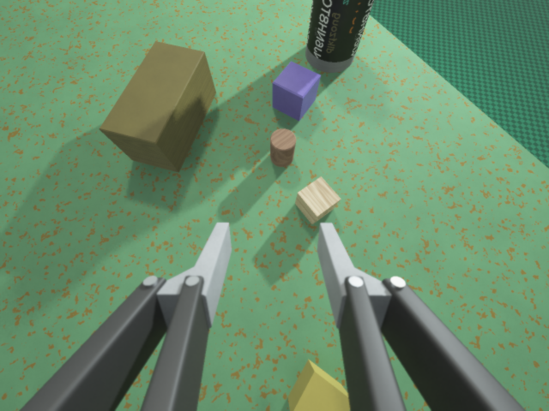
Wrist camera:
### I'm aiming for the block @ (316, 199): left or right from here?
Right

### Vertical offset of the block @ (294, 90) w.r.t. gripper axis, end-effector frame. Answer in centimeters.
Up: 6.6 cm

### move needed by the fingertips to reach the box @ (162, 107), gripper frame
Answer in centimeters.
Left: 10.4 cm, up: 5.3 cm, forward: 13.1 cm

### How far must the end effector move forward until its tips are level with the block @ (316, 199), in centimeters?
9.0 cm

### Tell me the up/down offset of the cylinder relative to the end effector's line of sight in the wrist image. Answer in centimeters.
Up: 1.7 cm

### In the picture from the camera on the wrist, what's the up/down difference between the cube @ (317, 391) and the gripper's direction line, in centimeters?
Down: 11.8 cm

### How far forward is the block @ (294, 90), measured from the fingertips along where the gripper points, in centimeters?
17.3 cm

### Along the approach vector, what's the offset from the TCP to the cylinder, in centimeters?
12.5 cm

